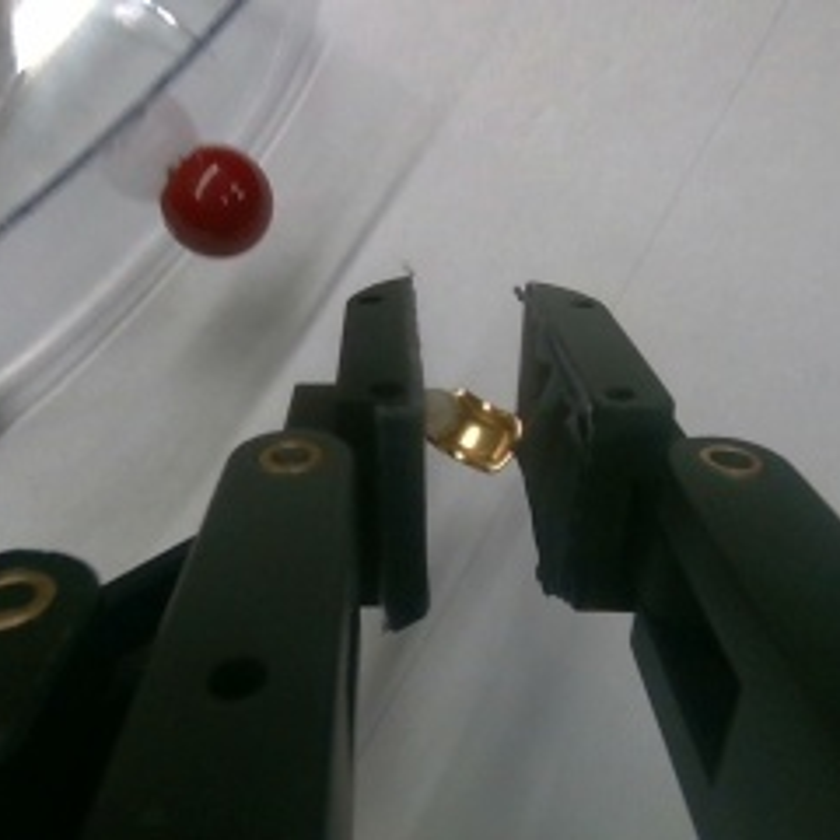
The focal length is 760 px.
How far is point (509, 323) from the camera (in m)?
0.148
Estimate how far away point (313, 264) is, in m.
0.148
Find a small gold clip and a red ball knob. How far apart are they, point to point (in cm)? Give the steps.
Small gold clip: pixel (474, 428), depth ≈ 11.1 cm
Red ball knob: pixel (218, 190), depth ≈ 11.5 cm
Gap across the image ≈ 5.3 cm
Depth gap = 11.5 - 11.1 = 0.4 cm
Straight-line distance = √(gap across the image² + depth gap²) = √(5.3² + 0.4²) = 5.3 cm
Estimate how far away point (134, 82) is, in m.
0.157
